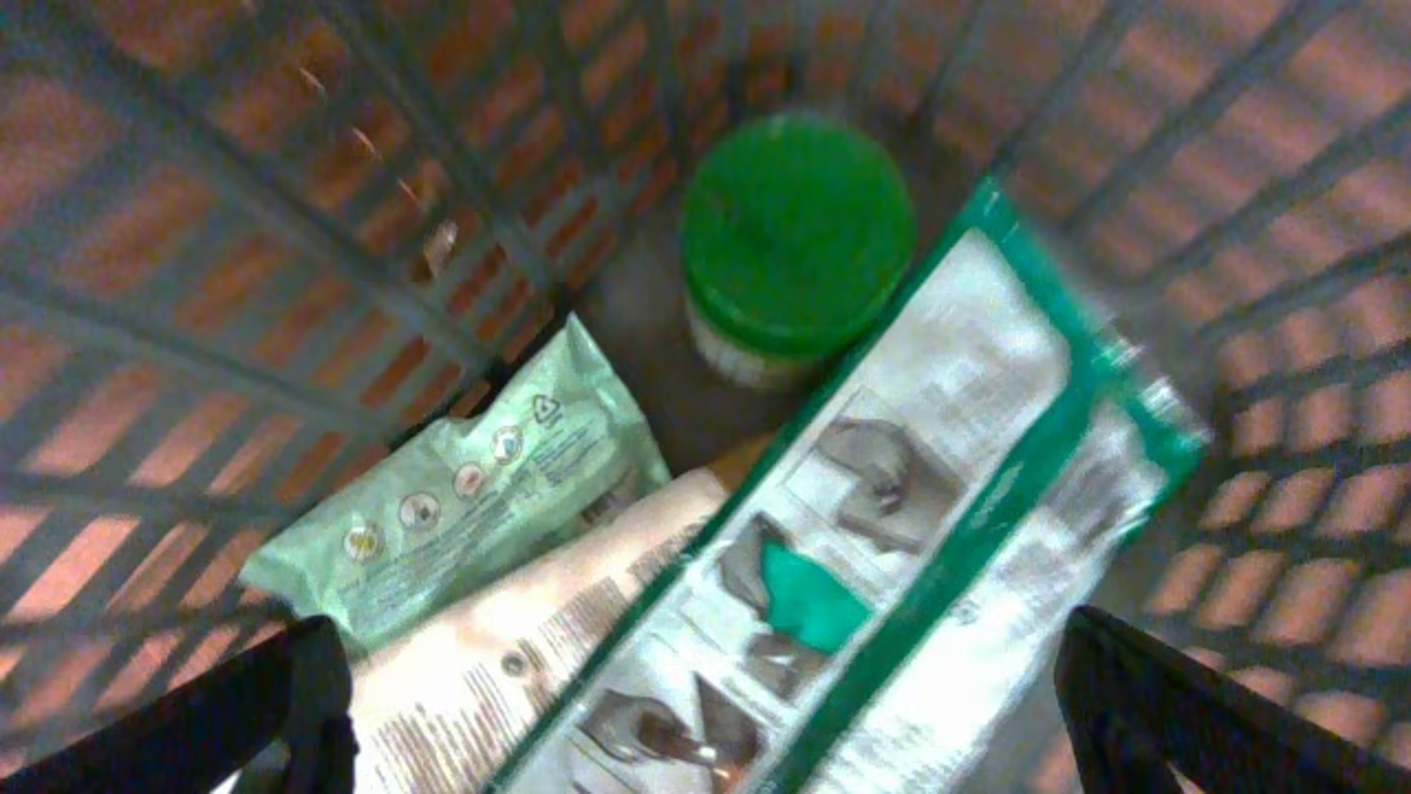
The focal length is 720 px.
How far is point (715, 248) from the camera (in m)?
0.212
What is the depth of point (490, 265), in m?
0.218
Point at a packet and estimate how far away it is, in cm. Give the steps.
Location: (497, 486)
Edge pixels: (406, 445), (502, 574)
Size in pixels = sqrt((502 - 406)**2 + (574 - 445)**2) = 161 px
Actual size ~ 5.4 cm
Depth = focal length * actual size / size in pixels = 720 * 5.4 / 161 = 24.1 cm
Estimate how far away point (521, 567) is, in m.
0.249
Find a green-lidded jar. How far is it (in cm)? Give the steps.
Location: (801, 219)
Edge pixels: (799, 115), (799, 382)
Size in pixels = 382 - 115 = 267 px
Actual size ~ 8.4 cm
Depth = focal length * actual size / size in pixels = 720 * 8.4 / 267 = 22.7 cm
